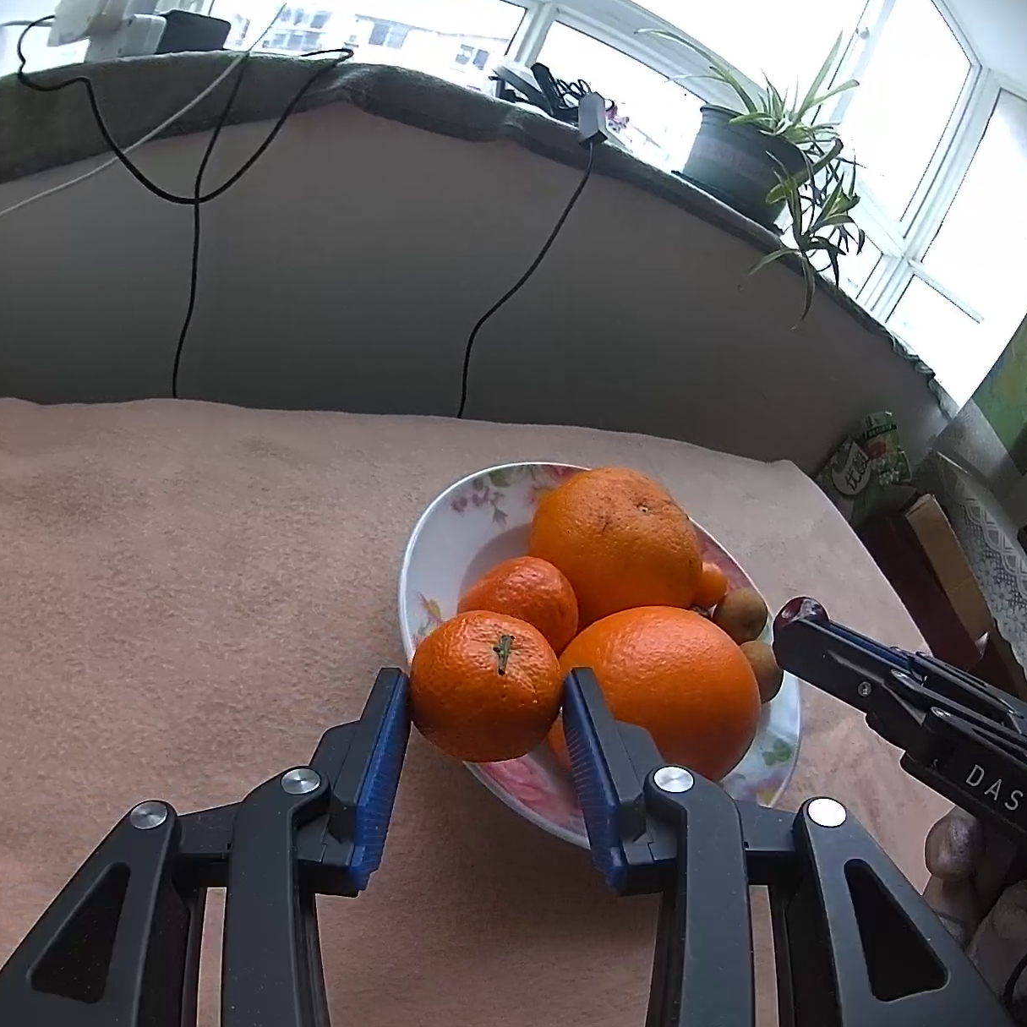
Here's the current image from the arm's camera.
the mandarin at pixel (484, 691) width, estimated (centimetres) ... 3.3
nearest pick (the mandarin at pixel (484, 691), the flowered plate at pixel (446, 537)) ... mandarin
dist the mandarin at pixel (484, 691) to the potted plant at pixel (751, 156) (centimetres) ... 57.8
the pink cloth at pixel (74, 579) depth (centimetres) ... 15.0
